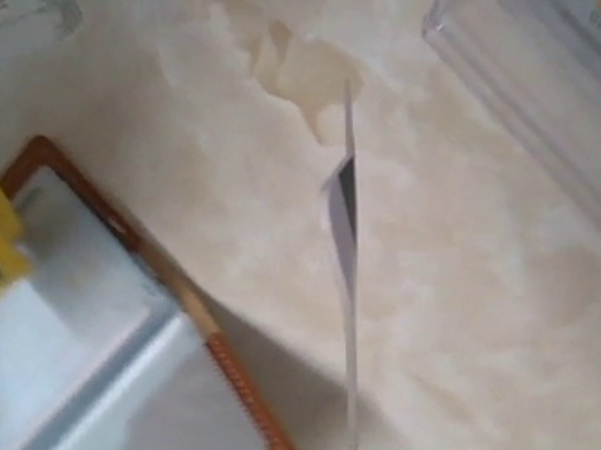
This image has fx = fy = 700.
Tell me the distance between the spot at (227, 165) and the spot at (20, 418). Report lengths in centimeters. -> 11.0 centimetres
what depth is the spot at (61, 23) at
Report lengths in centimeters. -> 15.4 centimetres
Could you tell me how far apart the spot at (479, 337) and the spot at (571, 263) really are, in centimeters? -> 3.6 centimetres
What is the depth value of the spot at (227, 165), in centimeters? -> 23.7 centimetres
